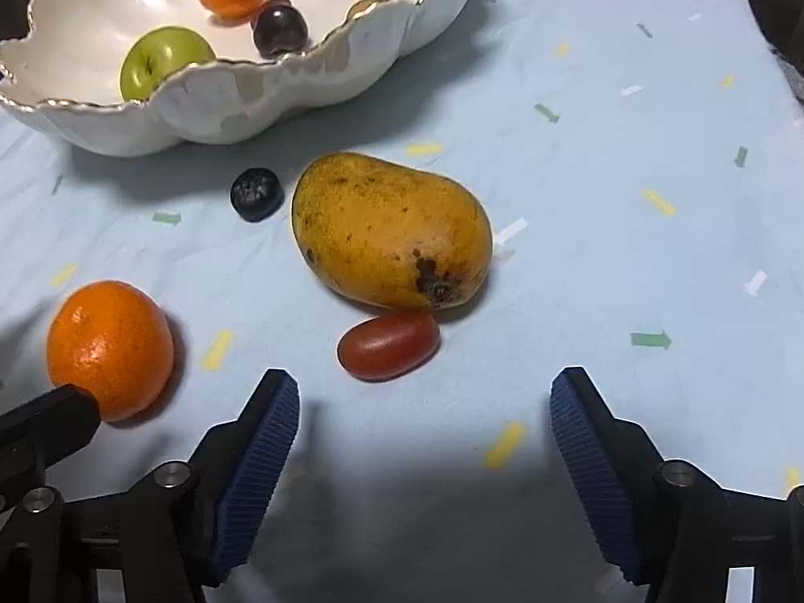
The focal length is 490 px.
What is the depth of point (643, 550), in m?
0.06
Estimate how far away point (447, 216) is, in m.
0.14
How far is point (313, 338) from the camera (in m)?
0.15
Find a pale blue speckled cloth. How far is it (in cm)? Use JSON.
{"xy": [622, 120], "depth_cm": 20.5}
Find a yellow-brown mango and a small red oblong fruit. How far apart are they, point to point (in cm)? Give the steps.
Yellow-brown mango: at (392, 235), depth ≈ 13.5 cm
Small red oblong fruit: at (383, 347), depth ≈ 13.8 cm
Offset across the image ≈ 3.2 cm
Depth offset = 13.8 - 13.5 = 0.3 cm
Distance = √(offset across the image² + depth offset²) = √(3.2² + 0.3²) = 3.2 cm
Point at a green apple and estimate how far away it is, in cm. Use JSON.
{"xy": [166, 49], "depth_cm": 18.1}
